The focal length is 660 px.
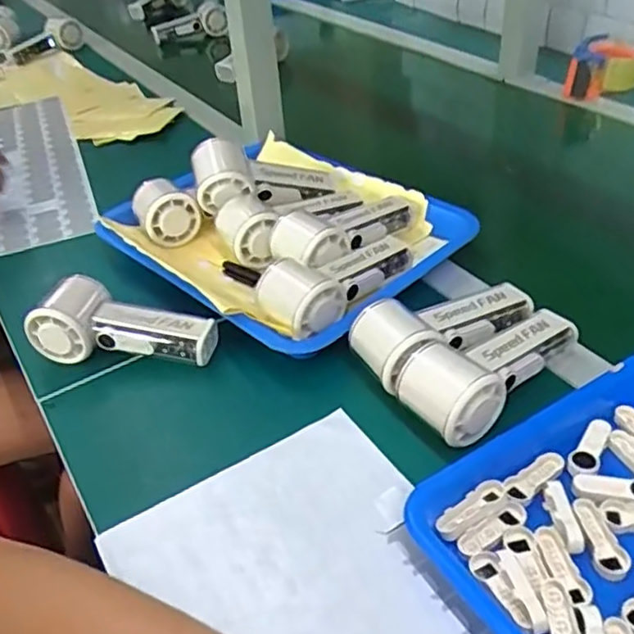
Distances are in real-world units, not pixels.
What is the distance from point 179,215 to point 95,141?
0.357 m

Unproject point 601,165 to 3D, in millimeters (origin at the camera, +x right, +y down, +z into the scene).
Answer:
(451, -241, 1039)

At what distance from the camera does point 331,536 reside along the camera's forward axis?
418 mm

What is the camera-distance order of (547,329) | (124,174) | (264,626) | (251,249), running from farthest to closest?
(124,174), (251,249), (547,329), (264,626)

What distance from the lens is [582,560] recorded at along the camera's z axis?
0.386 metres

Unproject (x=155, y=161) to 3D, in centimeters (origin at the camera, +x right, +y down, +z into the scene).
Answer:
(-22.8, -21.9, 92.5)

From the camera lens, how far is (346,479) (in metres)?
0.453

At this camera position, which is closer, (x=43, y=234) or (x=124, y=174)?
(x=43, y=234)

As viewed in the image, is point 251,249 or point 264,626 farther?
point 251,249

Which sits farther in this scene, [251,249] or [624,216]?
[624,216]

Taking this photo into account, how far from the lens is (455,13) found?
1283mm

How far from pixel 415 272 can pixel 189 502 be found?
282 mm

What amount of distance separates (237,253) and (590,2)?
777mm

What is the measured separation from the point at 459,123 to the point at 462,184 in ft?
0.465

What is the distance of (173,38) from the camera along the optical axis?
1364 millimetres

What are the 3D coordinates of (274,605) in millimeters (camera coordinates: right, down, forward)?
(-25, 170, 386)

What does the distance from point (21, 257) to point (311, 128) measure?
69.6 centimetres

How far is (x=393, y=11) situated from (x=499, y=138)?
439 mm

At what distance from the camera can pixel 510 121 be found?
44.46 inches

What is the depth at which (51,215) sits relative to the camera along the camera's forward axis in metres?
0.784

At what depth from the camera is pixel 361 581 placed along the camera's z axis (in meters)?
0.392

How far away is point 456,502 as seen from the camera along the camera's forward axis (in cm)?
42.0

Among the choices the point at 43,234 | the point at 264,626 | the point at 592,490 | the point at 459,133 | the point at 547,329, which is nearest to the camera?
the point at 264,626
